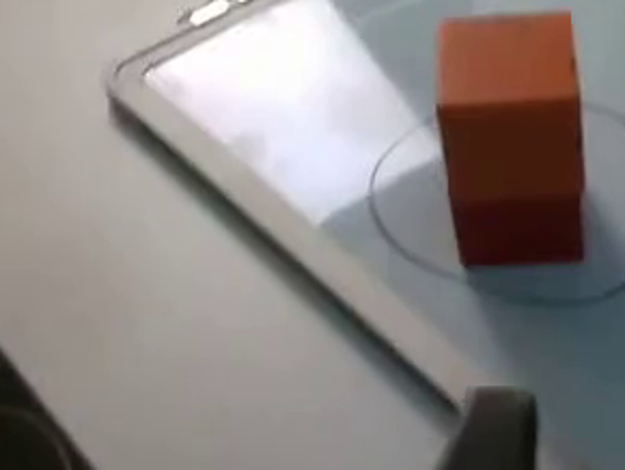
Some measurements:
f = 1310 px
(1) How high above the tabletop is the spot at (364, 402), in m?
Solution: 0.000
